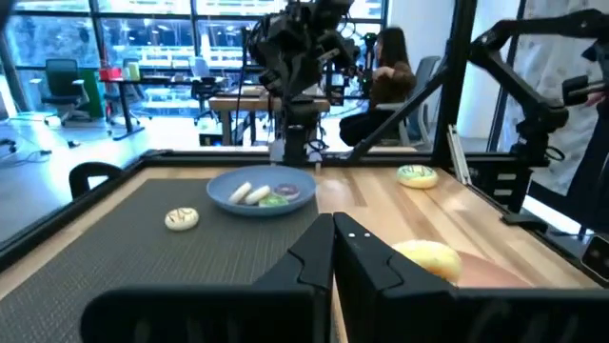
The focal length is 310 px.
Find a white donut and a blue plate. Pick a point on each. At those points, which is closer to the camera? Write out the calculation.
White donut: pixel (181, 218), depth ~ 47.1 cm
Blue plate: pixel (263, 175), depth ~ 66.5 cm
Depths: 47.1 < 66.5
Closer to the camera: white donut
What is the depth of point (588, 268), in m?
0.382
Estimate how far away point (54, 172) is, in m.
3.156
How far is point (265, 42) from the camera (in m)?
0.564
